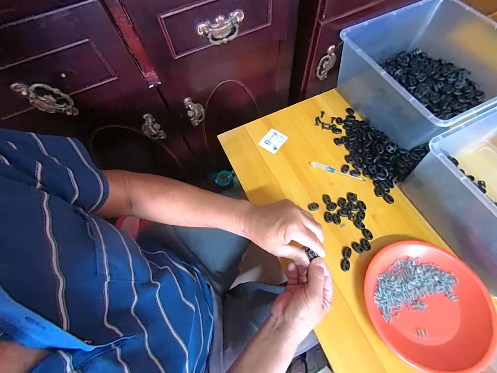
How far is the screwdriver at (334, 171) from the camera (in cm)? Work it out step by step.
Opposite edges: (309, 162), (364, 181)
Physical span across the view ~ 13.0 cm
Apparent span = sqrt((364 - 309)**2 + (181 - 162)**2) = 58 px
Focal length ~ 230 px
Depth = focal length * physical span / apparent span = 230 * 13.0 / 58 = 51.6 cm
